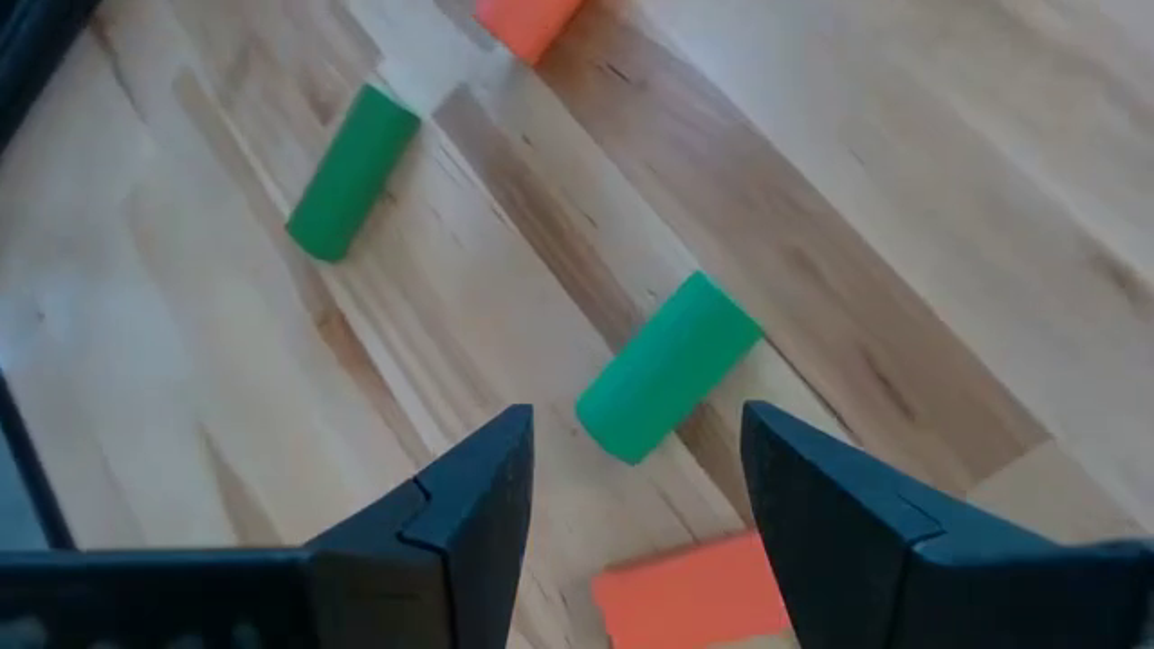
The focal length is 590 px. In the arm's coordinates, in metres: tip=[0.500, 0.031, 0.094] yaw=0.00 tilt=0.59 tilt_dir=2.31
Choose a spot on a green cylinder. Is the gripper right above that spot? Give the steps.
Green cylinder: at (668, 368)
Going straight down, the gripper lands at: (736, 398)
Offset right in the picture ~ -0.016 m
Offset up in the picture ~ 0.011 m
Picture right, in the arm's axes = (cos(yaw), sin(yaw)) = (cos(0.00), sin(0.00)) = (1.000, 0.000)
Picture up, in the arm's axes = (-sin(yaw), cos(yaw)) = (0.000, 1.000)
Move = offset right * picture right + offset up * picture up = -0.016 * (1.000, 0.000) + 0.011 * (0.000, 1.000) = (-0.016, 0.011) m
Target = tip + move = (0.500, 0.031) + (-0.016, 0.011) = (0.484, 0.042) m
Distance to move = sqrt((-0.016)**2 + 0.011**2) = 0.019 m
Lined up (within 0.02 m)? 0.019 < 0.02, so yes
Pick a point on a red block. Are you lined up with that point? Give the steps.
Red block: at (696, 595)
Going straight down, the gripper lands at: (736, 398)
Offset right in the picture ~ -0.011 m
Offset up in the picture ~ -0.062 m
Picture right, in the arm's axes = (cos(yaw), sin(yaw)) = (cos(0.00), sin(0.00)) = (1.000, 0.000)
Picture up, in the arm's axes = (-sin(yaw), cos(yaw)) = (0.000, 1.000)
Move = offset right * picture right + offset up * picture up = -0.011 * (1.000, 0.000) + (-0.062) * (0.000, 1.000) = (-0.011, -0.062) m
Target = tip + move = (0.500, 0.031) + (-0.011, -0.062) = (0.489, -0.031) m
Distance to move = sqrt((-0.011)**2 + (-0.062)**2) = 0.063 m
Lined up (within 0.02 m)? 0.063 >= 0.02, so no
